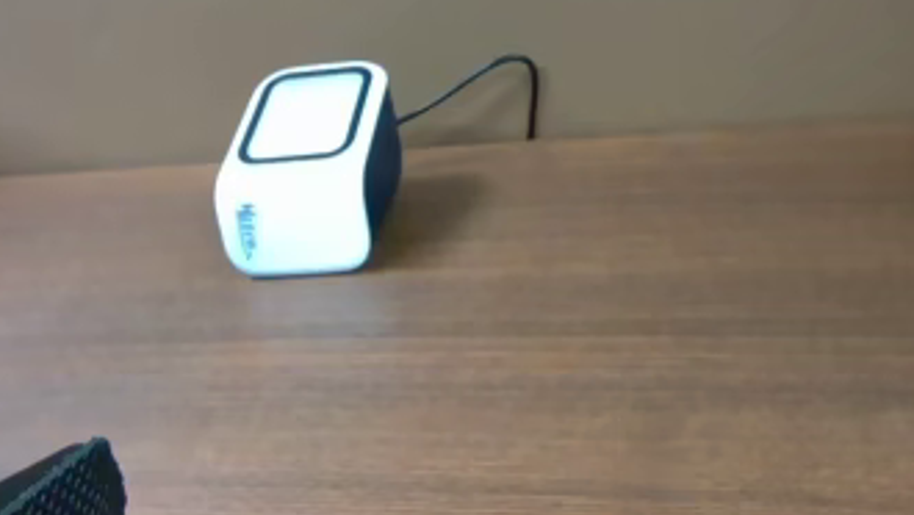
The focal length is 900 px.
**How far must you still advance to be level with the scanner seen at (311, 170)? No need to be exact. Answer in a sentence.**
The along-axis distance from the fingertips to the scanner seen at (311, 170) works out to 0.38m.

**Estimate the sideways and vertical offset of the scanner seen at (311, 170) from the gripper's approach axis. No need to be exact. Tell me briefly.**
Move 0.14m left and 0.14m down.

